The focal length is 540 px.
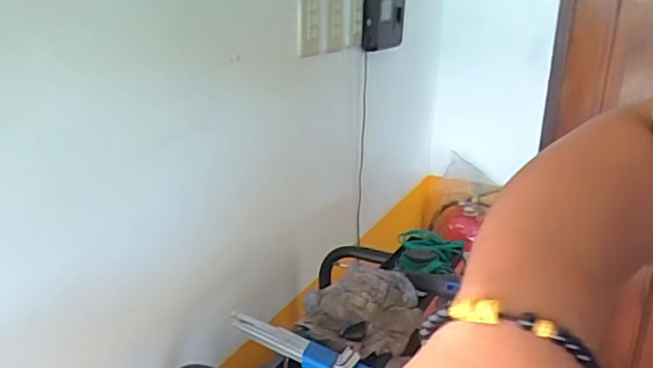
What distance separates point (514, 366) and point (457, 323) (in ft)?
0.092

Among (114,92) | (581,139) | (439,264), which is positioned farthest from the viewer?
(114,92)

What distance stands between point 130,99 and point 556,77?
1314 millimetres

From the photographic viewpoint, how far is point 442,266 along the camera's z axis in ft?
2.607

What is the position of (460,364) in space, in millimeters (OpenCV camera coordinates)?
(52, 69, 208)

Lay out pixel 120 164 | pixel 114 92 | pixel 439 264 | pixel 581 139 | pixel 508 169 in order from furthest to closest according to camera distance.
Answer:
pixel 508 169
pixel 120 164
pixel 114 92
pixel 439 264
pixel 581 139

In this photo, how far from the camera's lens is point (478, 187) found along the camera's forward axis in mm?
1559

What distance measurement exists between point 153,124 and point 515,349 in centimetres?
88.9

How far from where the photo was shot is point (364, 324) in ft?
2.038

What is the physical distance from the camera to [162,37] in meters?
0.748

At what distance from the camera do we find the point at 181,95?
90.2 cm

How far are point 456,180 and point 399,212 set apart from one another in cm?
19.0

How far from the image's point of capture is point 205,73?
0.822 m

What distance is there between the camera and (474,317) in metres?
0.217

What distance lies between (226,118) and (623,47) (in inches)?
49.02

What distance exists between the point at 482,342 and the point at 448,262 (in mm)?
616

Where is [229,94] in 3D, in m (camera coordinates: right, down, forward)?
(-0.163, -0.150, 0.902)

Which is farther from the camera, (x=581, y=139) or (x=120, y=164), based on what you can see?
(x=120, y=164)

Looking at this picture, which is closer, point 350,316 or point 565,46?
point 350,316

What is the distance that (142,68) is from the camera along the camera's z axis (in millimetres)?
848

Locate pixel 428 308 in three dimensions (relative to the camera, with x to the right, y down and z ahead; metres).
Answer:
(0.135, 0.165, 0.719)

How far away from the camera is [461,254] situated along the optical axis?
32.93 inches
